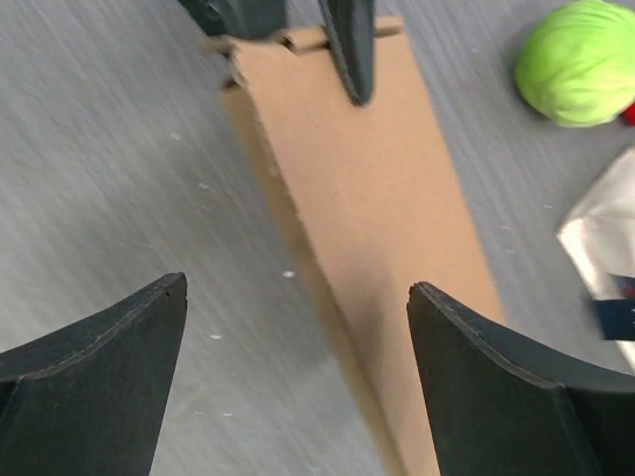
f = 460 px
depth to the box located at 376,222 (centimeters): 16.7
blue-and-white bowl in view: NO
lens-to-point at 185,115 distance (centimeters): 28.0
